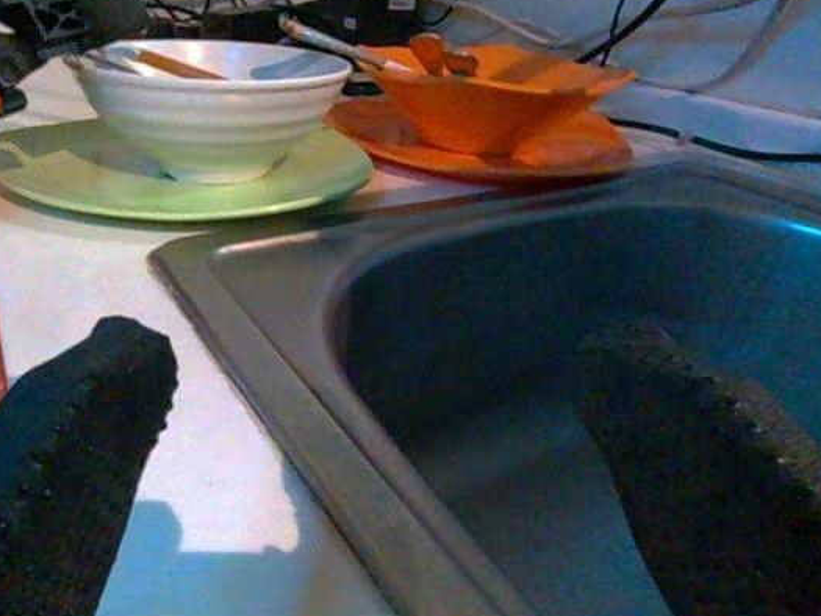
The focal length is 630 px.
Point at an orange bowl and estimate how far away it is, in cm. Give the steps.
Location: (524, 91)
Endpoints: (390, 100), (598, 100)
Apparent size = 598 - 390 = 208 px
True size ~ 14.0 cm
Depth = focal length * true size / apparent size = 630 * 14.0 / 208 = 42.4 cm
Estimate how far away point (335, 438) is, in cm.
19.2
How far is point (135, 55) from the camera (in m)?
0.385
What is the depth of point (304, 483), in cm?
17.7
